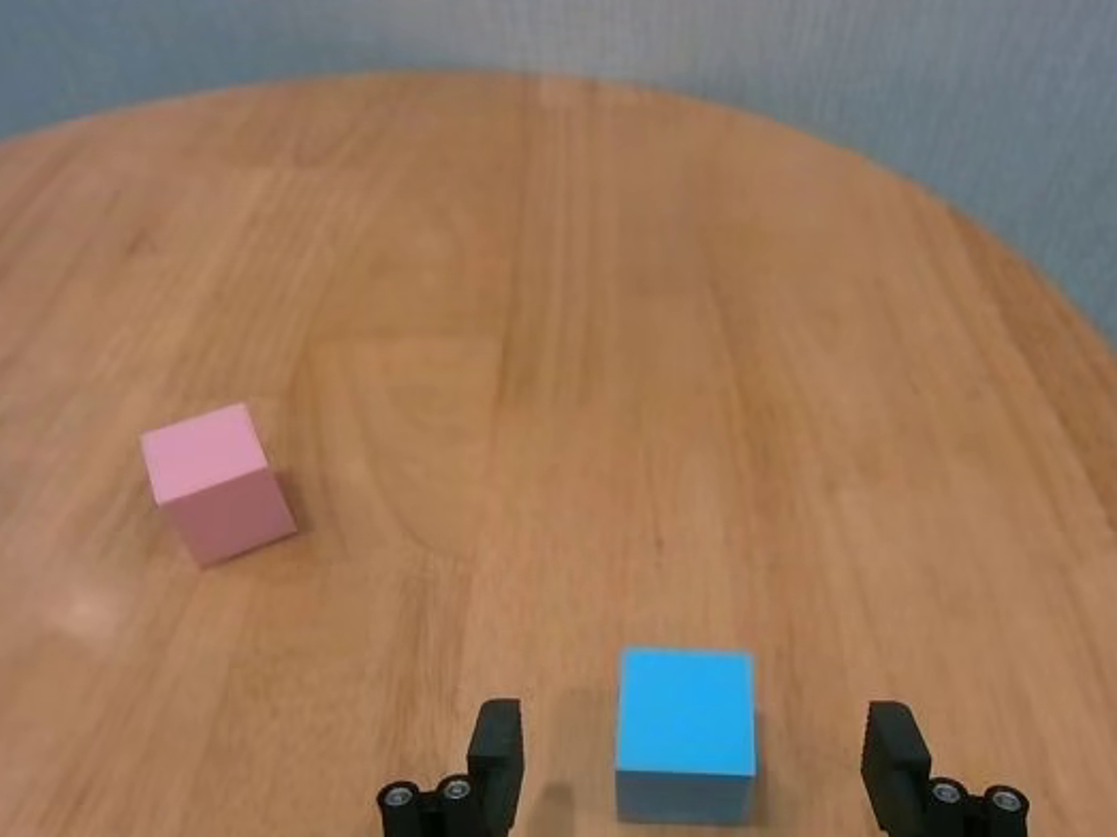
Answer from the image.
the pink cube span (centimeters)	4.2
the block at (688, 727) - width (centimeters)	3.0
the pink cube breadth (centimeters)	3.0
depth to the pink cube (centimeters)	23.2
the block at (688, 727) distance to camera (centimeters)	18.5
